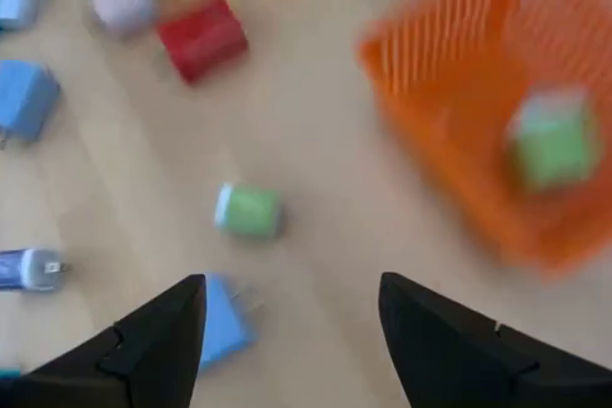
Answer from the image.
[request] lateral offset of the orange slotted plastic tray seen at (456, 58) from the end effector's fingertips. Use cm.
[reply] Probably 11.3 centimetres to the right.
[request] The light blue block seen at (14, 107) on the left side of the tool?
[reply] Yes
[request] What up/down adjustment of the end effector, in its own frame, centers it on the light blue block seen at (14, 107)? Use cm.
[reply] Shift 3.0 centimetres up.
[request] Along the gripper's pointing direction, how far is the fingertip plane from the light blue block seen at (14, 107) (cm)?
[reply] 22.2 centimetres along the approach axis.
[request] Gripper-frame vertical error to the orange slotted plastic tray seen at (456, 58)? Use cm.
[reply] The gripper should go 6.3 centimetres up.
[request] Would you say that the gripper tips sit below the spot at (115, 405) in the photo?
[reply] No.
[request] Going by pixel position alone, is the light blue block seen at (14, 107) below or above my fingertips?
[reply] The light blue block seen at (14, 107) appears above the fingertips in the frame.
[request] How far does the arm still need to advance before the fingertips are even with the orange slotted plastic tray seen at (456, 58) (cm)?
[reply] 17.8 centimetres more.
